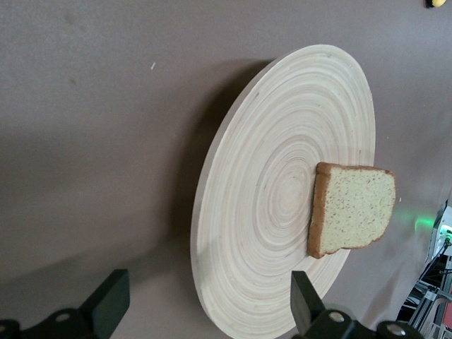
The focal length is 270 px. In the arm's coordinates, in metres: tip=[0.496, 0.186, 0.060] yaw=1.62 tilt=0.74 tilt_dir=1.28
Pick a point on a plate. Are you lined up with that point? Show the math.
Plate: at (268, 212)
Going straight down, the gripper lands at: (162, 236)
Offset right in the picture ≈ 0.114 m
Offset up in the picture ≈ -0.017 m (as if seen from straight overhead; perspective puts the point's pixel above the landing spot)
Picture right, in the arm's axes = (cos(yaw), sin(yaw)) = (cos(1.62), sin(1.62)) = (-0.049, 0.999)
Picture up, in the arm's axes = (-sin(yaw), cos(yaw)) = (-0.999, -0.049)
Move = offset right × picture right + offset up × picture up = 0.114 × (-0.049, 0.999) + (-0.017) × (-0.999, -0.049) = (0.011, 0.115) m
Goal = tip + move = (0.496, 0.186) + (0.011, 0.115) = (0.507, 0.301) m
Distance to move = √(0.011² + 0.115²) = 0.116 m
Lined up (within 0.02 m)? 0.116 ≥ 0.02, so no
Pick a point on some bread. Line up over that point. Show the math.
Bread: at (353, 207)
Going straight down, the gripper lands at: (162, 236)
Offset right in the picture ≈ 0.239 m
Offset up in the picture ≈ -0.041 m (as if seen from straight overhead; perspective puts the point's pixel above the landing spot)
Picture right, in the arm's axes = (cos(yaw), sin(yaw)) = (cos(1.62), sin(1.62)) = (-0.049, 0.999)
Picture up, in the arm's axes = (-sin(yaw), cos(yaw)) = (-0.999, -0.049)
Move = offset right × picture right + offset up × picture up = 0.239 × (-0.049, 0.999) + (-0.041) × (-0.999, -0.049) = (0.029, 0.241) m
Goal = tip + move = (0.496, 0.186) + (0.029, 0.241) = (0.525, 0.427) m
Distance to move = √(0.029² + 0.241²) = 0.243 m
Lined up before the move (within 0.02 m)? 0.243 ≥ 0.02, so no
